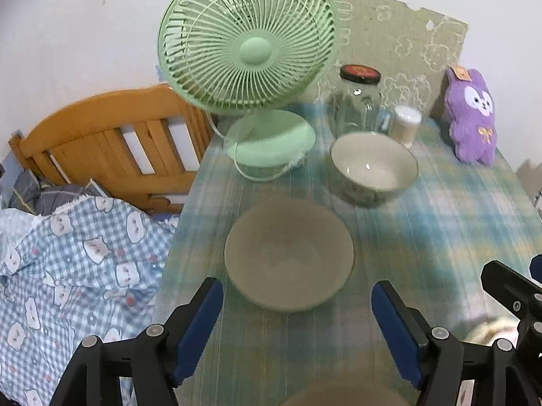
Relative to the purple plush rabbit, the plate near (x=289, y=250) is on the left in the image.
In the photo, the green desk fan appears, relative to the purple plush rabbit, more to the left.
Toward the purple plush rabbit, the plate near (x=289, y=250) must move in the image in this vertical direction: up.
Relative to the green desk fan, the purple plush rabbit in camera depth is farther.
